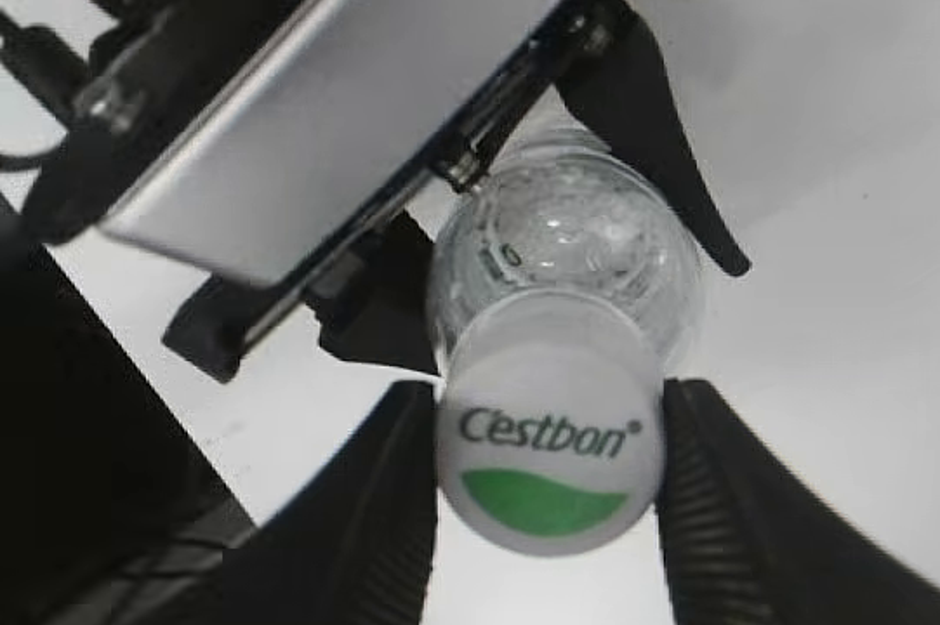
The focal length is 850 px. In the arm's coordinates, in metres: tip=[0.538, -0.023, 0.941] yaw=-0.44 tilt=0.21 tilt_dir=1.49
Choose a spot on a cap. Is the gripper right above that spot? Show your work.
Cap: pixel (548, 464)
Going straight down, the gripper lands at: (552, 445)
Error right in the picture ≈ 0.000 m
Error up in the picture ≈ 0.002 m
Picture right, in the arm's axes = (cos(yaw), sin(yaw)) = (cos(-0.44), sin(-0.44)) = (0.905, -0.426)
Picture up, in the arm's axes = (-sin(yaw), cos(yaw)) = (0.426, 0.905)
Move = error right × picture right + error up × picture up = 0.000 × (0.905, -0.426) + 0.002 × (0.426, 0.905) = (0.001, 0.002) m
Target = tip + move = (0.538, -0.023) + (0.001, 0.002) = (0.539, -0.021) m
Length of the move = √(0.001² + 0.002²) = 0.002 m
Lined up (within 0.02 m)? 0.002 < 0.02, so yes
